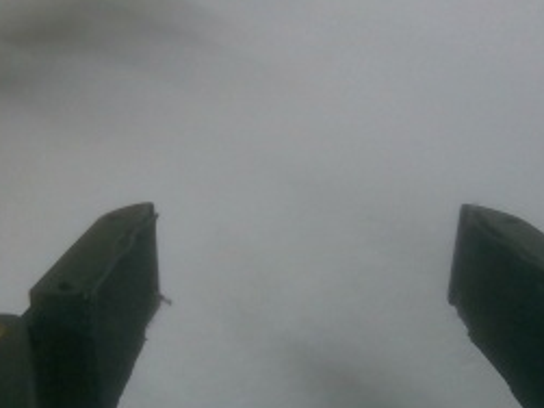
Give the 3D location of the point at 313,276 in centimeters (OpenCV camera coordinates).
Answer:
(1.4, 2.4, 15.8)

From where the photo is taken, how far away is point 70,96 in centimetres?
22.5

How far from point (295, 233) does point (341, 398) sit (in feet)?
0.190

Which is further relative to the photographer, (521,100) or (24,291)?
(521,100)

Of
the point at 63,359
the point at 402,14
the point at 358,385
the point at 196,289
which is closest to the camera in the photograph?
the point at 63,359

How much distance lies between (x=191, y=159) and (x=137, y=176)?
0.076 ft

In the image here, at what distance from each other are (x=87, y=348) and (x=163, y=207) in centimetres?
11.5

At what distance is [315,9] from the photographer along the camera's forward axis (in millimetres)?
262

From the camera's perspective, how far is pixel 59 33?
0.859ft

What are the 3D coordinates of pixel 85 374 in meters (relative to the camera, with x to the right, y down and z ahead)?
(-0.027, 0.025, 0.068)

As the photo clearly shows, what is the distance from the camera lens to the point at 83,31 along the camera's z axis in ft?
0.858

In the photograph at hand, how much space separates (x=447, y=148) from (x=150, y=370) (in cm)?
13.9

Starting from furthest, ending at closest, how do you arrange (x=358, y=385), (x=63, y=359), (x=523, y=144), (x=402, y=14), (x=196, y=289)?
(x=402, y=14) > (x=523, y=144) > (x=196, y=289) > (x=358, y=385) > (x=63, y=359)

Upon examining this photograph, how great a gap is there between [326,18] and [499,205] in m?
0.142

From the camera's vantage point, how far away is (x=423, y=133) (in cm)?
19.7

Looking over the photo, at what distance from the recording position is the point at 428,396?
13.2cm

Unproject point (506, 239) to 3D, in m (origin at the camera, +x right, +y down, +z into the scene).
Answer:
(0.037, 0.006, 0.074)

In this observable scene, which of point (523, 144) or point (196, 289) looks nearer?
point (196, 289)

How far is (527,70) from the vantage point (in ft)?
0.722

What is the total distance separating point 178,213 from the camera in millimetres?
177

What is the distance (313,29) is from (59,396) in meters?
0.224

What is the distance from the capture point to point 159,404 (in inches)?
5.28

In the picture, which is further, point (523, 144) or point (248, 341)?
point (523, 144)
